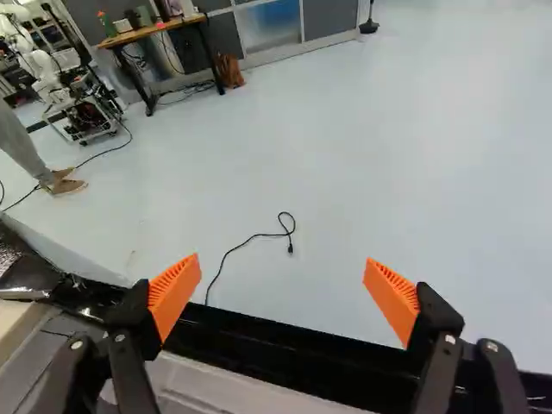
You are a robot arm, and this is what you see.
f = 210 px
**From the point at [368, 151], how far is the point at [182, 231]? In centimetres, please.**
139 centimetres

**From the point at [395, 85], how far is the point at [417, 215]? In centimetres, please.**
163 centimetres

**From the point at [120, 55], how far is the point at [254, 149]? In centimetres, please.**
192 centimetres

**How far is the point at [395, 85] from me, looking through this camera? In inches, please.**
80 inches

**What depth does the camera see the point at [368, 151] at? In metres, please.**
1.50 metres

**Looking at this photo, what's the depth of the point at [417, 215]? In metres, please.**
1.12 metres

